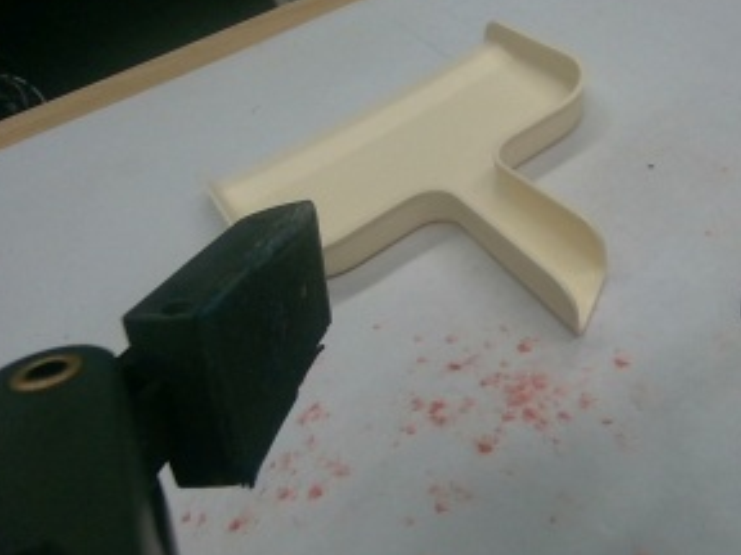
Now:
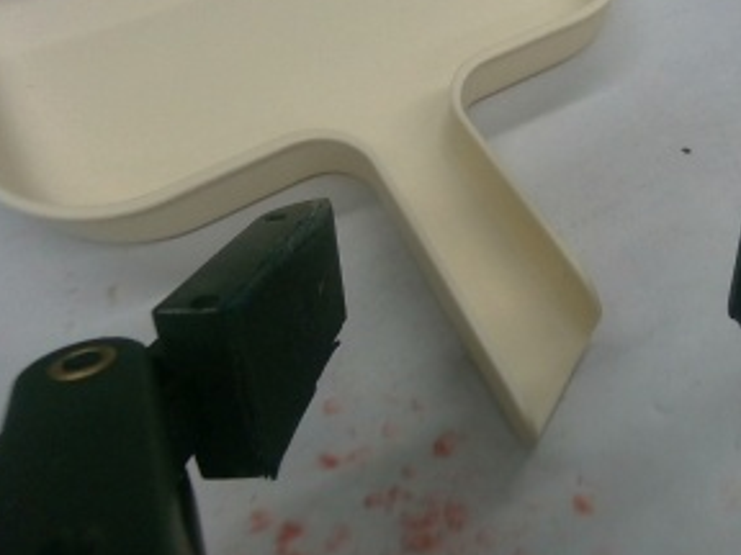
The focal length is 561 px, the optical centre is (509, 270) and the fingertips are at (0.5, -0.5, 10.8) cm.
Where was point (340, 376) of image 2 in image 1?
[455, 322]
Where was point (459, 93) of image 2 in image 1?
[498, 155]
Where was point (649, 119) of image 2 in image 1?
[624, 155]
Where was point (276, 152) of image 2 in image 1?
[400, 204]
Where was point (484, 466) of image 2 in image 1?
[553, 352]
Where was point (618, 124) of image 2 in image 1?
[604, 161]
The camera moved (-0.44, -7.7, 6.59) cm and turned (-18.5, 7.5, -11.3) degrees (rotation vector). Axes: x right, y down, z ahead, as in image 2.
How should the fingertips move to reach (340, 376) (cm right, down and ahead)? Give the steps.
Match in image 1: (455, 322)
Lens distortion: small
Without the rotation = (455, 322) rotated by (18.5, -7.5, 11.3) degrees = (386, 118)
Shift in y = 118 - 376 = -258 px
Pixels from centre = 118 - 270 = -152 px
Depth = (focal length * move down - pixels from centre * move ahead) / shift = (561 * (-7.7) - (-152) * 6.59) / (-258) = (-4319.7 - (-1001.68)) / (-258) = -3318.02 / (-258) = 12.9 cm
Right of the camera = (x - centre x) * depth / focal length = (340 - 509) * 12.9 / 561 = -3.9 cm
Down from the camera = (y - centre y) * depth / focal length = (376 - 270) * 12.9 / 561 = 2.4 cm
From the fingertips = (right, down, depth) - fingertips = (-3.9, 2.4, 12.9) - (0.5, -0.5, 10.8) = (-4.4, 2.9, 2.1) cm
Between the fingers? no
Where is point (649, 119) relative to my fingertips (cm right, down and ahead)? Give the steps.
Match in image 1: (624, 155)
Lens distortion: small
Without the rotation = (624, 155) rotated by (18.5, -7.5, 11.3) degrees = (600, -27)
Shift in y = -27 - 119 = -146 px
Pixels from centre = -27 - 270 = -297 px
Depth = (focal length * move down - pixels from centre * move ahead) / shift = (561 * (-7.7) - (-297) * 6.59) / (-146) = (-4319.7 - (-1957.23)) / (-146) = -2362.47 / (-146) = 16.2 cm
Right of the camera = (x - centre x) * depth / focal length = (649 - 509) * 16.2 / 561 = 4.0 cm
Down from the camera = (y - centre y) * depth / focal length = (119 - 270) * 16.2 / 561 = -4.4 cm
From the fingertips = (right, down, depth) - fingertips = (4.0, -4.4, 16.2) - (0.5, -0.5, 10.8) = (3.5, -3.9, 5.4) cm
Between the fingers? no
